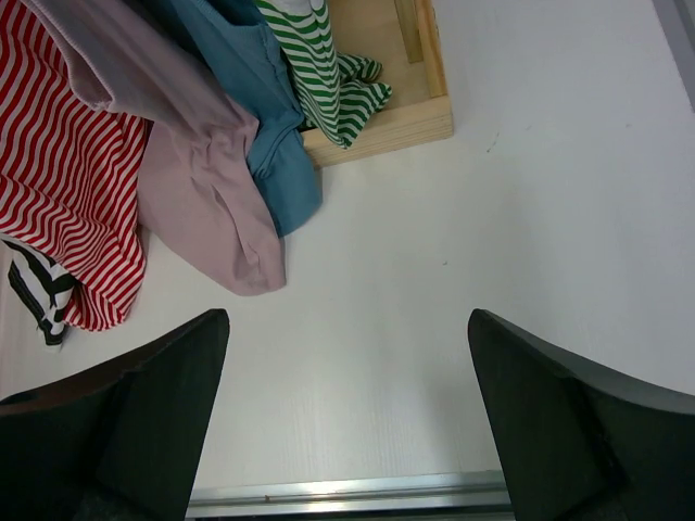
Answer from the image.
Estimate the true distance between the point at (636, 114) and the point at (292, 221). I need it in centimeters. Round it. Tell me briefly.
Just about 35 cm.

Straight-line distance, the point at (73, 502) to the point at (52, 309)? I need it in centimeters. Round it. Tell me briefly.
53 cm

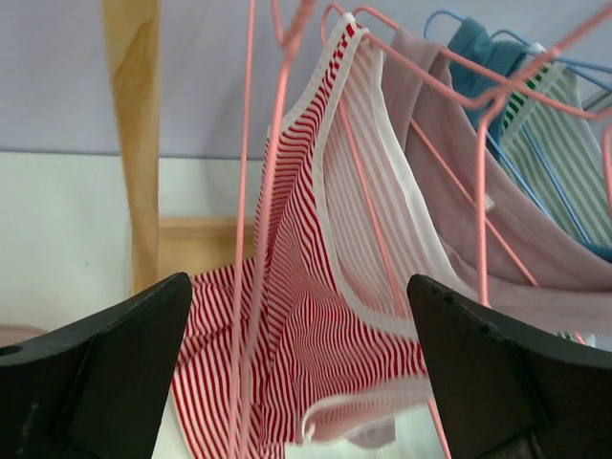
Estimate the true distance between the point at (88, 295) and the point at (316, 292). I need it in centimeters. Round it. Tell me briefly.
Just about 34 cm.

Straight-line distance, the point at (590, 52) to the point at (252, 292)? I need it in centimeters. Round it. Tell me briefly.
67 cm

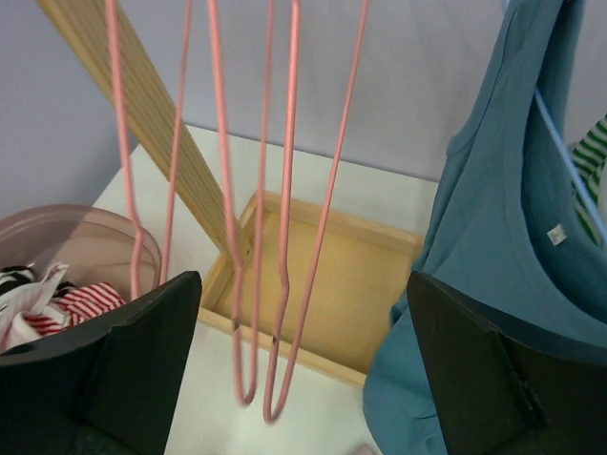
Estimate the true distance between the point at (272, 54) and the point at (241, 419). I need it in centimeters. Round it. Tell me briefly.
Just about 53 cm.

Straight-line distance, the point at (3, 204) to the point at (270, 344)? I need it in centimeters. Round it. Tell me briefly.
51 cm

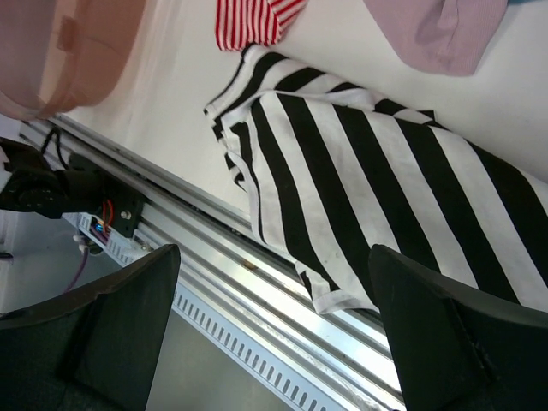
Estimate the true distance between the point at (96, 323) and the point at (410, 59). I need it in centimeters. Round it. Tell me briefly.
Just about 31 cm.

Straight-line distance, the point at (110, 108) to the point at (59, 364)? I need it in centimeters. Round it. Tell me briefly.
53 cm

